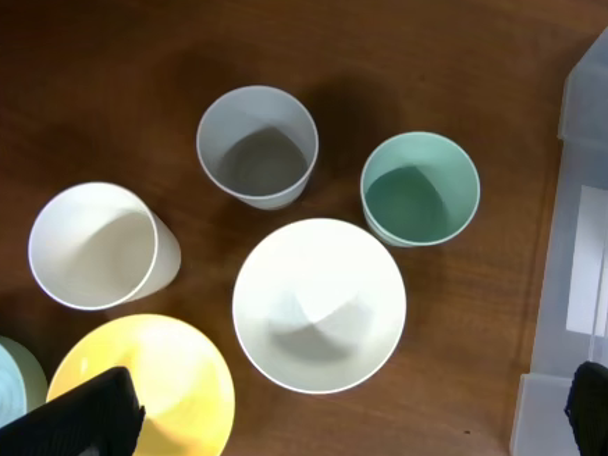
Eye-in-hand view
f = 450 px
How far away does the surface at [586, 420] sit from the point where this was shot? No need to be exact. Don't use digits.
Eighty-three millimetres.
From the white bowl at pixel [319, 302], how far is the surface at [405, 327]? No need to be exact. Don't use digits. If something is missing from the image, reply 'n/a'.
Seventy-two millimetres.
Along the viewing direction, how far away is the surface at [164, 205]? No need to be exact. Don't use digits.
Three hundred eighty-one millimetres.
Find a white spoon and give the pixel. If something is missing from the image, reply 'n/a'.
n/a
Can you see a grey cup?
Yes.
